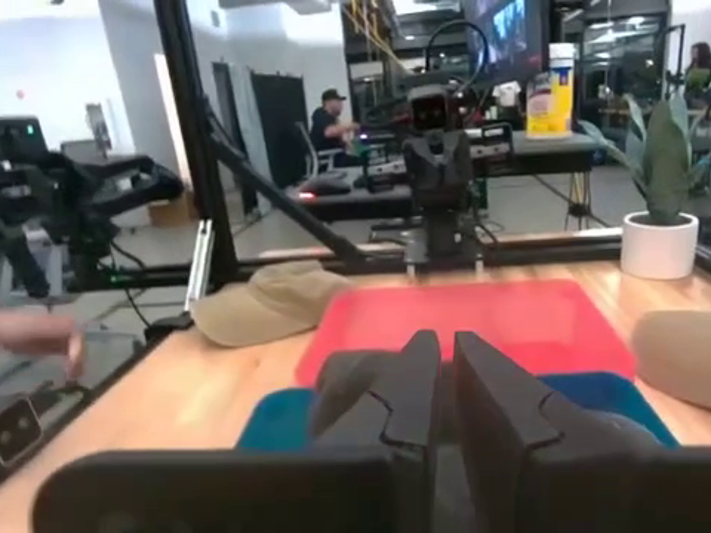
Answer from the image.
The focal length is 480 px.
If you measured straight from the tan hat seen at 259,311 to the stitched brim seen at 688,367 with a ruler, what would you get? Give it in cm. 45.7cm.
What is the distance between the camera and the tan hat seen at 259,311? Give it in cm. 58.8cm.
